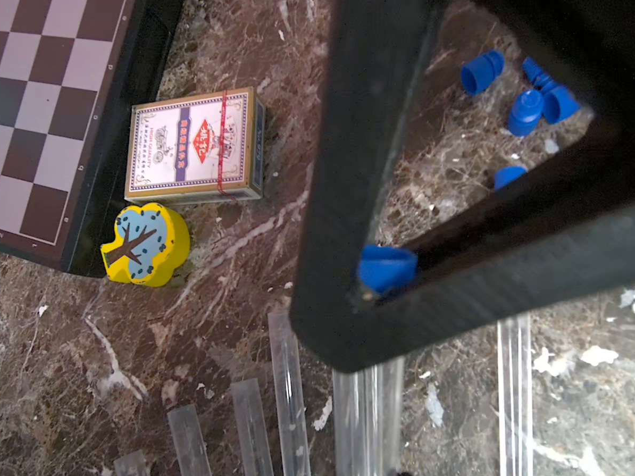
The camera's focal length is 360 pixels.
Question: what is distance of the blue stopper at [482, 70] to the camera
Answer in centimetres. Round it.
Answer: Somewhere near 19 cm.

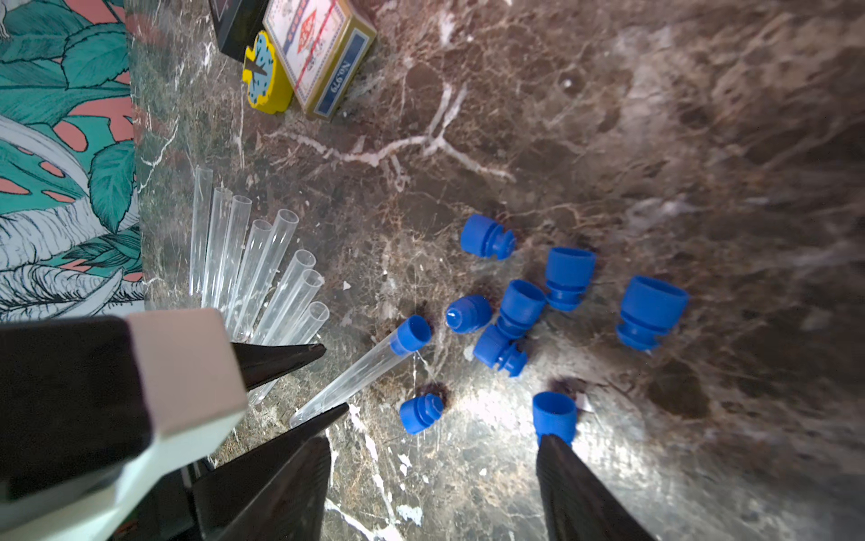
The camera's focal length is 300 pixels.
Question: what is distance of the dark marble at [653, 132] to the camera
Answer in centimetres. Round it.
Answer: Somewhere near 10 cm.

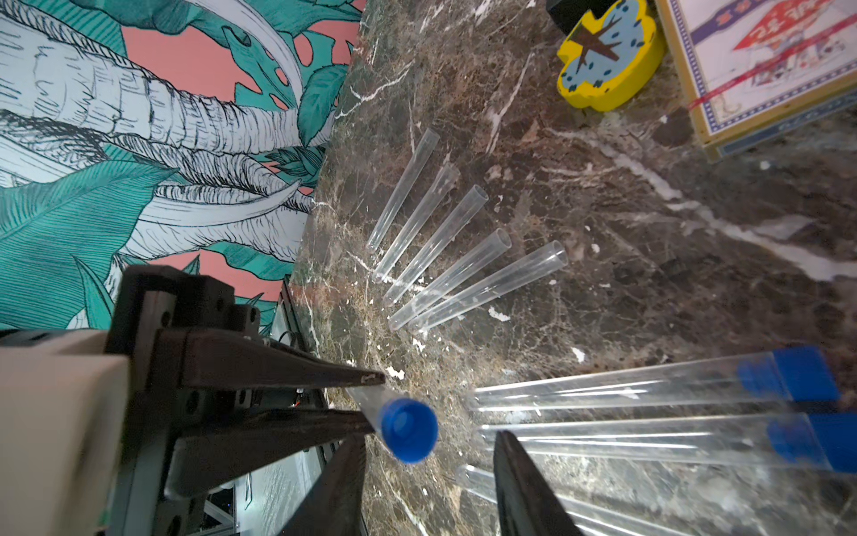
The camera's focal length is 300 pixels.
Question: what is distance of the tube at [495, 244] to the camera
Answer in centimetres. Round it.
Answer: Somewhere near 21 cm.

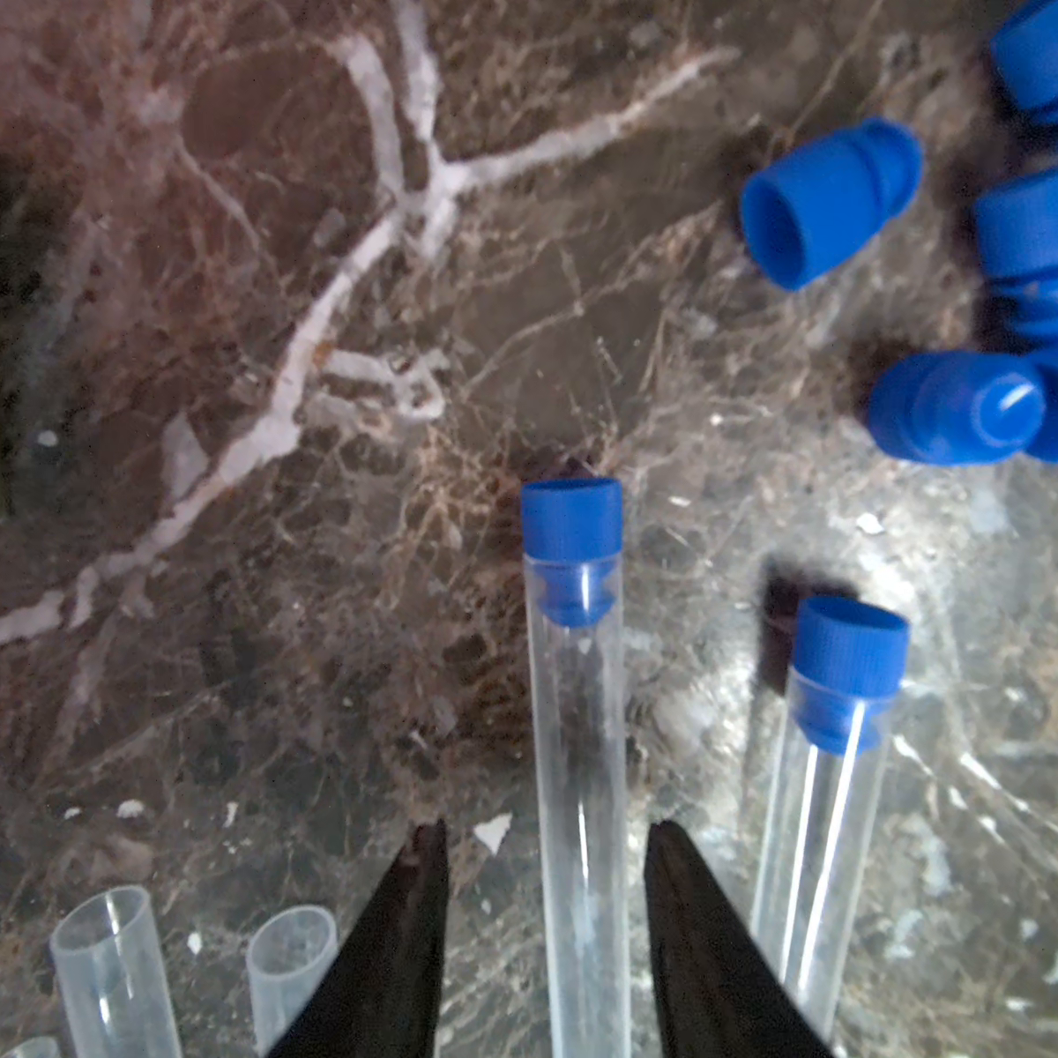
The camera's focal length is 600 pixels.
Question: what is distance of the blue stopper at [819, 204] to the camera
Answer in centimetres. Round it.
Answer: Somewhere near 8 cm.

